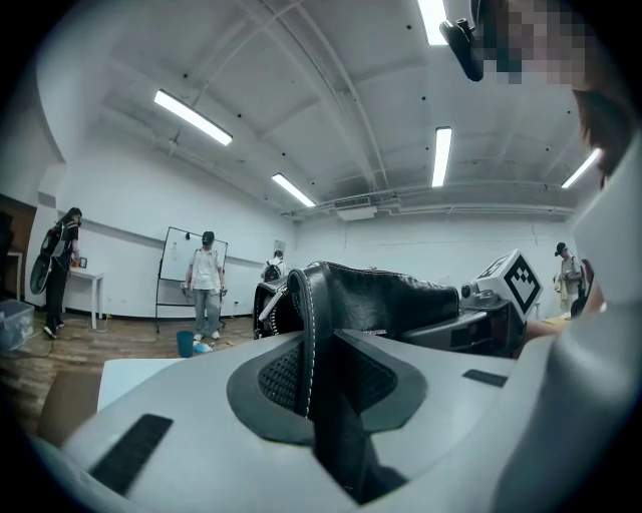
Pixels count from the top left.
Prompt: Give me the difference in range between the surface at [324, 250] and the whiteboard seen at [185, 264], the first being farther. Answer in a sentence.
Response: The gap is 229 cm.

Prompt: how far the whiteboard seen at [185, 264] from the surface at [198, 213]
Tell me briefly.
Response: Close to 104 cm.

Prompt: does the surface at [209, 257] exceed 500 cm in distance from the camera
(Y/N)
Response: N.

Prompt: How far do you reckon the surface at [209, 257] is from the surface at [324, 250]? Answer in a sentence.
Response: It comes to 306 cm.

